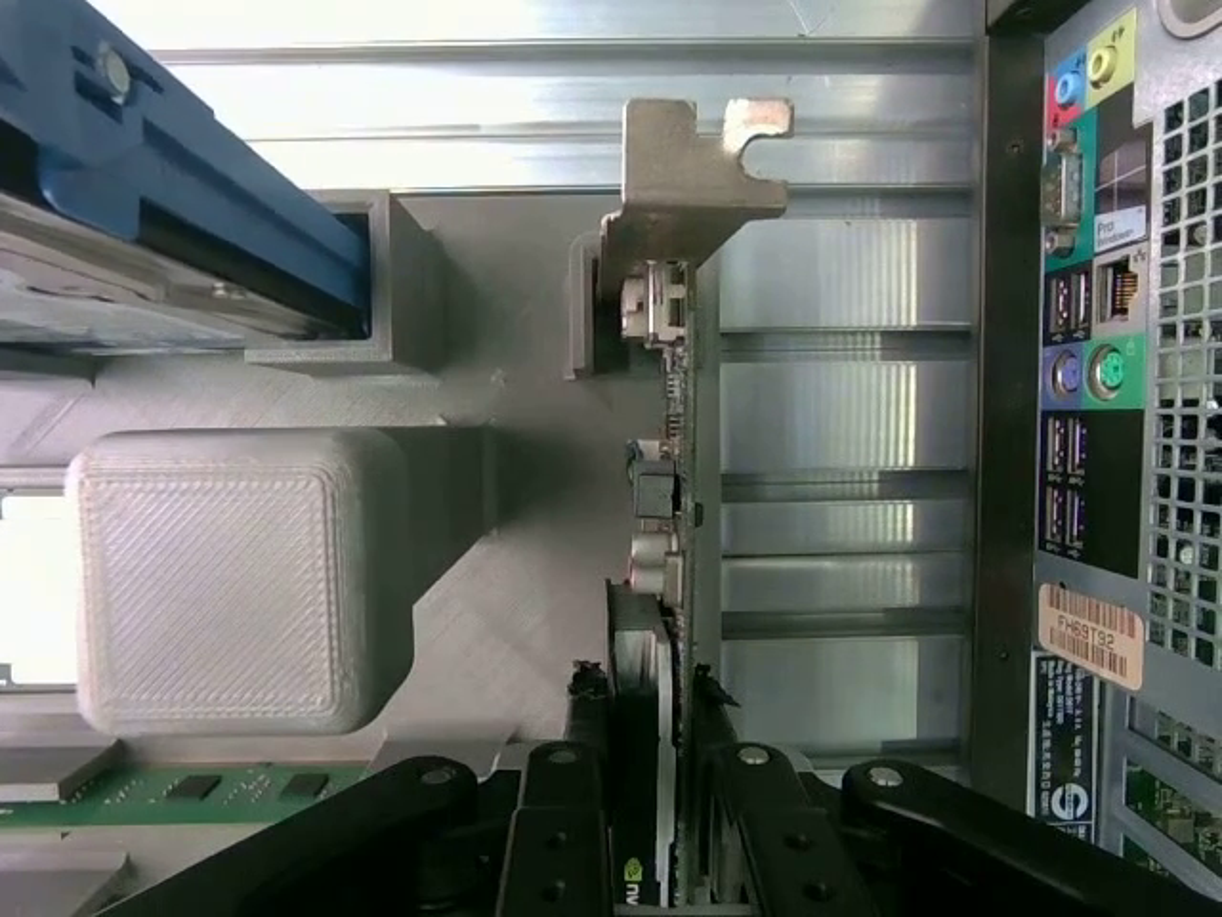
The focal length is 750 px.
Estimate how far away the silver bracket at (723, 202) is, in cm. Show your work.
Actual size ≈ 2.2 cm
Opposite edges: (623, 202), (787, 202)
Size in pixels = 787 - 623 = 164 px
Depth = focal length * actual size / size in pixels = 750 * 2.2 / 164 = 10.1 cm
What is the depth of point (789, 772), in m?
0.102
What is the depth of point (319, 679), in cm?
6.7
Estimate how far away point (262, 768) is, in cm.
20.6
